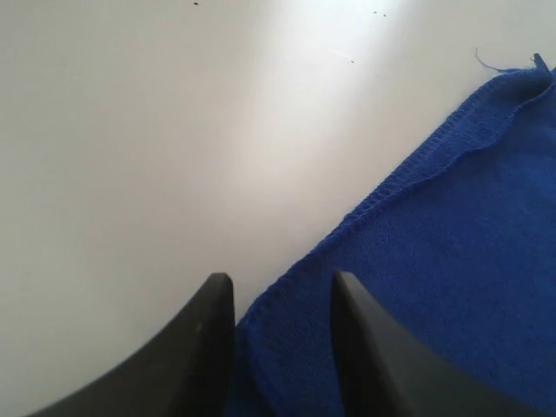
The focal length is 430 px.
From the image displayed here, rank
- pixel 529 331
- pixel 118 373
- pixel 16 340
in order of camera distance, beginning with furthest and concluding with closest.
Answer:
pixel 529 331, pixel 16 340, pixel 118 373

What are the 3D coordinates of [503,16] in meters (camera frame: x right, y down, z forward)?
(0.176, -0.133, 0.335)

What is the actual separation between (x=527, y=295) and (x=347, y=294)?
108 mm

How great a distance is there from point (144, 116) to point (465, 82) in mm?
195

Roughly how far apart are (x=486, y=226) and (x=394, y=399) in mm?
141

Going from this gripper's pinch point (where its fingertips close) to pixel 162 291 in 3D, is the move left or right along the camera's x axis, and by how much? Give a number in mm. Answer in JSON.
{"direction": "left", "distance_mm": 42}

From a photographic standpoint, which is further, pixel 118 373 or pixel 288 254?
pixel 288 254

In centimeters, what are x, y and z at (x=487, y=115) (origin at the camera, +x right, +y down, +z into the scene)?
(11.9, -4.2, 24.4)

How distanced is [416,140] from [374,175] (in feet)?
0.13

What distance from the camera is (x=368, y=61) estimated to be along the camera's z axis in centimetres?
26.3

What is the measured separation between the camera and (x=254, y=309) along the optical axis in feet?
0.50

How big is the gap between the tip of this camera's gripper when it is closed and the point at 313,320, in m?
0.04

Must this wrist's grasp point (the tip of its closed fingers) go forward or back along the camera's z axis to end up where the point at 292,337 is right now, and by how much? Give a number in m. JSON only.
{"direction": "forward", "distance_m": 0.030}

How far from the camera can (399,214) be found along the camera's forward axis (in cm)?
19.1

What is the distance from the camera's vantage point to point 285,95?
0.742 feet

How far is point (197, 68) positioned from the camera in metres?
0.22

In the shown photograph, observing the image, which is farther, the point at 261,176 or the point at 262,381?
the point at 261,176

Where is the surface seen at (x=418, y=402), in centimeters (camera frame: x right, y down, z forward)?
(2.3, 3.4, 6.9)

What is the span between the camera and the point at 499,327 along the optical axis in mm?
166

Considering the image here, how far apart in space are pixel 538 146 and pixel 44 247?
24.7 cm

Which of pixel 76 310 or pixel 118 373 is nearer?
pixel 118 373

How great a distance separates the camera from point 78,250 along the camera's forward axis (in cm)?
15.2

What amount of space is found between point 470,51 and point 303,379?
0.821 ft

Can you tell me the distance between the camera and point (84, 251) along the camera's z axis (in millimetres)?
152

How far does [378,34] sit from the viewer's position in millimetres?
283

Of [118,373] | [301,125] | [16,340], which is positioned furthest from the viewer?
[301,125]

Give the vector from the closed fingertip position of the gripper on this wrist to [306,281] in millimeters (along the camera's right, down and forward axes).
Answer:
(10, 3, 43)
